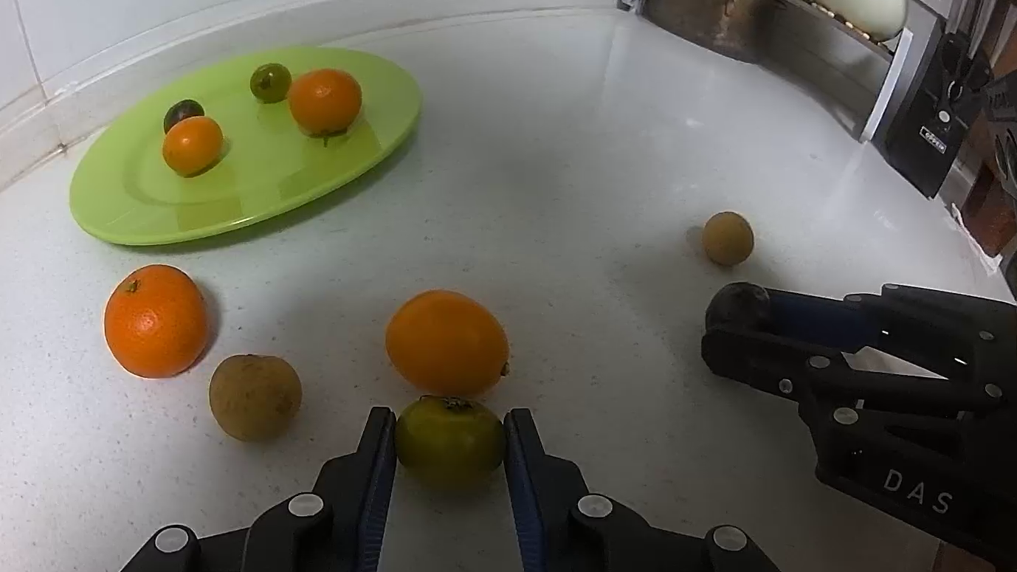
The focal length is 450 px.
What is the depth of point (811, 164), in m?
0.282
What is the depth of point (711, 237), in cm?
18.4
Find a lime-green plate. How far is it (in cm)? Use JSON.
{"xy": [124, 196], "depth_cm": 19.1}
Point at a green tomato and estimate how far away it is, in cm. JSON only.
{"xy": [448, 439], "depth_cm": 10.7}
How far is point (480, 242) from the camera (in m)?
0.191
